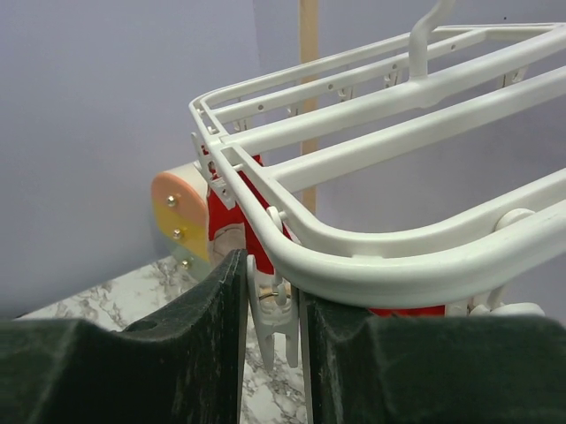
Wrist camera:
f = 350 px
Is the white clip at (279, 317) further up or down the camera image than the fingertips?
down
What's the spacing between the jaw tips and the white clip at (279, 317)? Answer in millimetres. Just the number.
25
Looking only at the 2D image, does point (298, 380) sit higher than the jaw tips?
no
